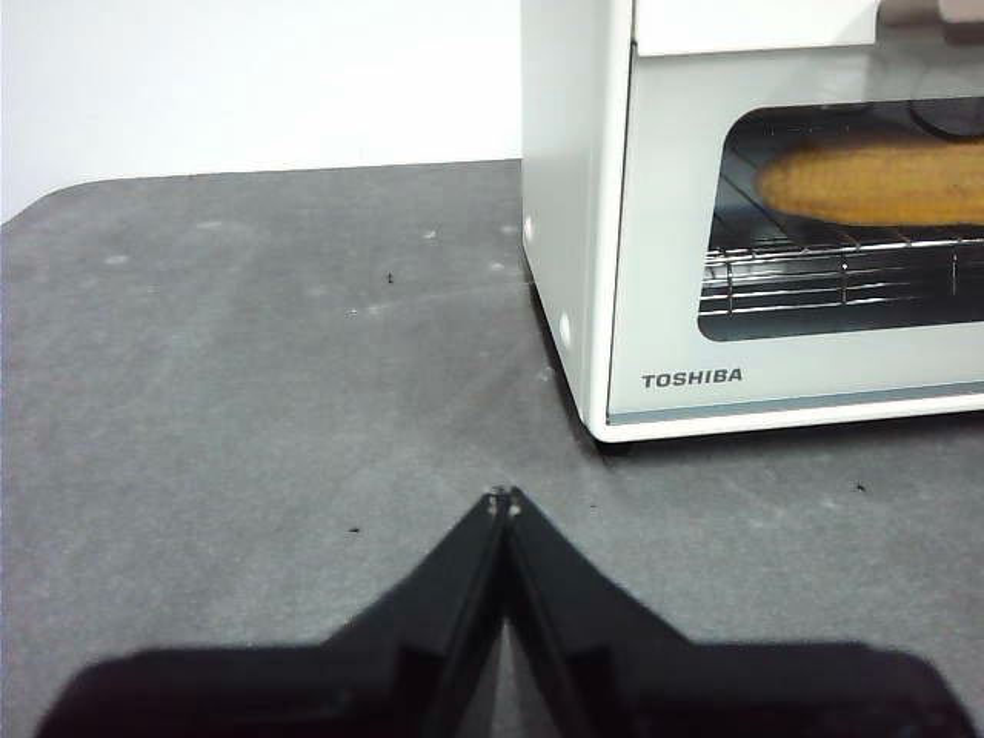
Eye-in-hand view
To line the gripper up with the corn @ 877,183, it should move 13 cm right and 5 cm up.
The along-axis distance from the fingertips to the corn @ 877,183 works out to 14 cm.
